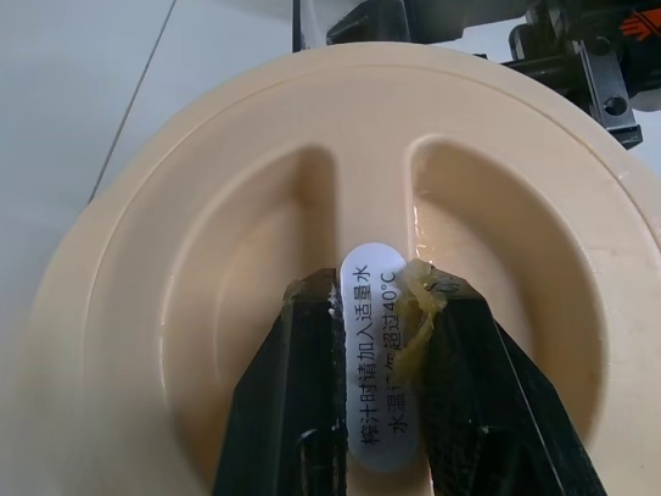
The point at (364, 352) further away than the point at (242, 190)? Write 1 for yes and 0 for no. 0
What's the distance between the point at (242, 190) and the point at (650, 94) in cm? ~13.7 centimetres
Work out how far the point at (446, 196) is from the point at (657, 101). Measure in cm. ~9.4 centimetres
